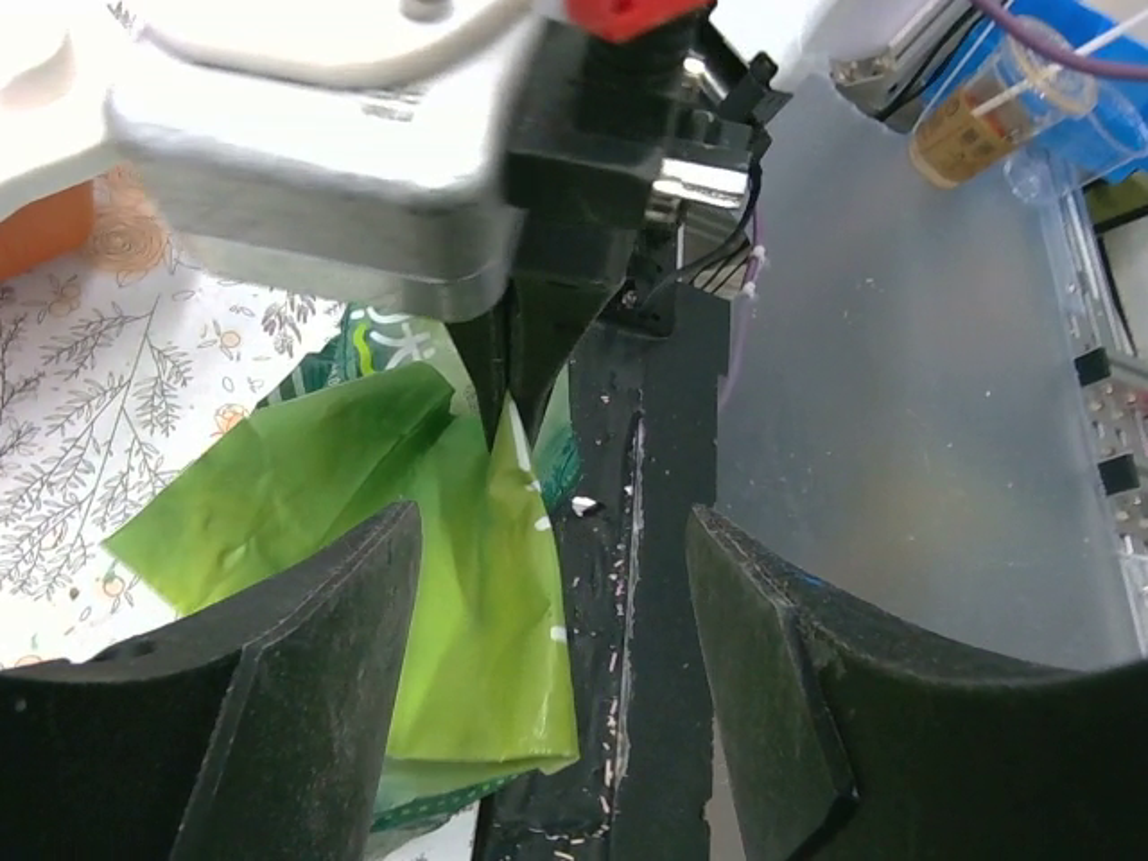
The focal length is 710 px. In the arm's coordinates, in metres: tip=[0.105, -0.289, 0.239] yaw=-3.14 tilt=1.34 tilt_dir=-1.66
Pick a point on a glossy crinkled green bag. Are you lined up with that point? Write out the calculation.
Glossy crinkled green bag: at (320, 458)
Where the gripper would land if it went straight down: (501, 567)
Gap right in the picture ~ -0.049 m
Gap up in the picture ~ 0.028 m
Picture right, in the arm's axes = (cos(yaw), sin(yaw)) = (cos(-3.14), sin(-3.14)) = (-1.000, -0.002)
Picture up, in the arm's axes = (-sin(yaw), cos(yaw)) = (0.002, -1.000)
Move = gap right * picture right + gap up * picture up = -0.049 * (-1.000, -0.002) + 0.028 * (0.002, -1.000) = (0.049, -0.028) m
Target = tip + move = (0.105, -0.289) + (0.049, -0.028) = (0.154, -0.317) m
Distance to move = sqrt(0.049**2 + (-0.028)**2) = 0.056 m
Lined up (within 0.02 m)? 0.056 >= 0.02, so no
